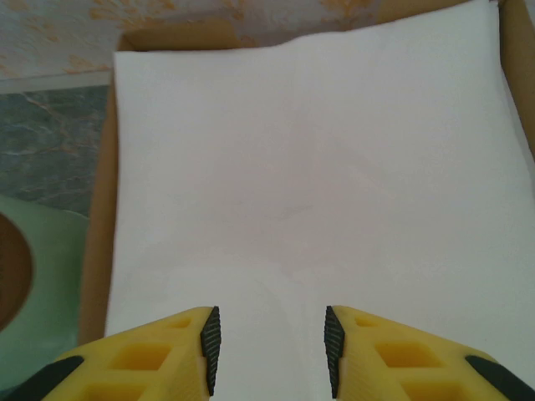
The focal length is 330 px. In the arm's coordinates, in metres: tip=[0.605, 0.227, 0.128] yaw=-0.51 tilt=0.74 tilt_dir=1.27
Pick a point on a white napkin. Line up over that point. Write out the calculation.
White napkin: at (349, 169)
Going straight down, the gripper lands at: (295, 308)
Offset right in the picture ≈ 0.027 m
Offset up in the picture ≈ 0.066 m
Picture right, in the arm's axes = (cos(yaw), sin(yaw)) = (cos(-0.51), sin(-0.51)) = (0.873, -0.488)
Picture up, in the arm's axes = (-sin(yaw), cos(yaw)) = (0.488, 0.873)
Move = offset right · picture right + offset up · picture up = 0.027 · (0.873, -0.488) + 0.066 · (0.488, 0.873) = (0.056, 0.044) m
Goal = tip + move = (0.605, 0.227) + (0.056, 0.044) = (0.661, 0.271) m
Distance to move = √(0.056² + 0.044²) = 0.071 m
Lined up to begin with (within 0.02 m)? 0.071 ≥ 0.02, so no
